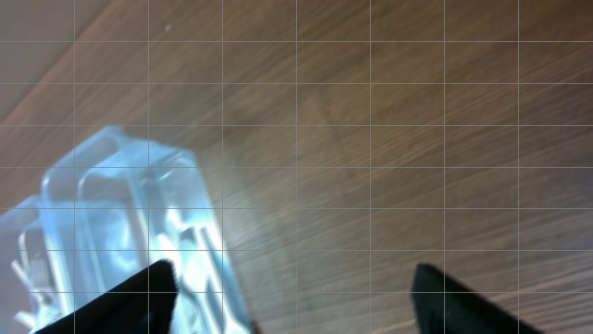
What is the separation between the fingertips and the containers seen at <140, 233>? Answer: 34.8 cm
